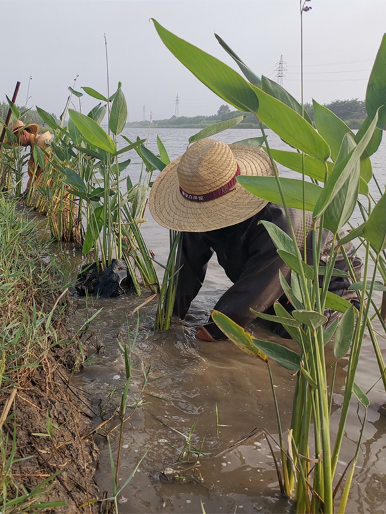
Tell me how long the straw hat at column 208, row 187 is, end to end. Measure in m. Format: JSON -> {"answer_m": 0.41}
depth from camera for the blue-green leaf at column 211, row 72
Measure in m. Format: JSON -> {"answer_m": 1.46}
Checking: how far is the broad lanceolate leaf at column 343, row 172 from my camera right now, in m? Format: JSON -> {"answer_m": 1.41}
